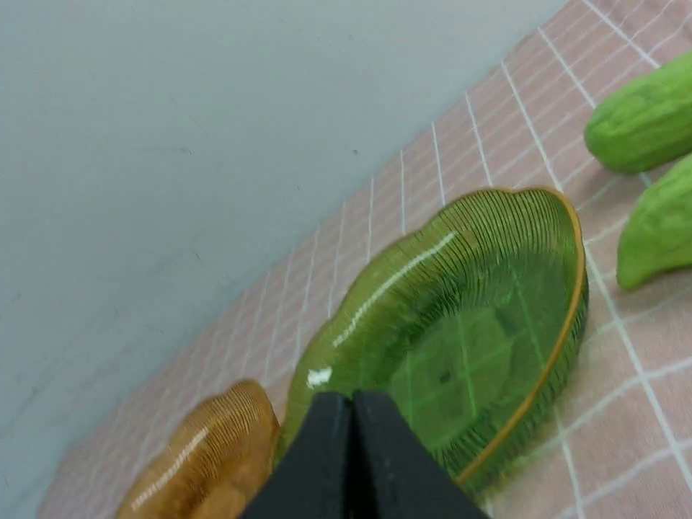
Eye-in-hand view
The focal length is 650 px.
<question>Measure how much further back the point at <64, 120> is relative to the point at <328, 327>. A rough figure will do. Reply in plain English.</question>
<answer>Around 26 centimeters deeper.</answer>
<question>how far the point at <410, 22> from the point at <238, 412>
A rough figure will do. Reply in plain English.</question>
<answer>They're about 45 centimeters apart.</answer>
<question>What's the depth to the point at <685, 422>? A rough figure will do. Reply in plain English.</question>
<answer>Depth: 28 centimeters.</answer>
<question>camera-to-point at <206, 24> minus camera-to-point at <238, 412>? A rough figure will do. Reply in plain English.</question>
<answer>Roughly 13 centimeters farther from the camera.</answer>
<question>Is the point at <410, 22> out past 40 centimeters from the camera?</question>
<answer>Yes</answer>
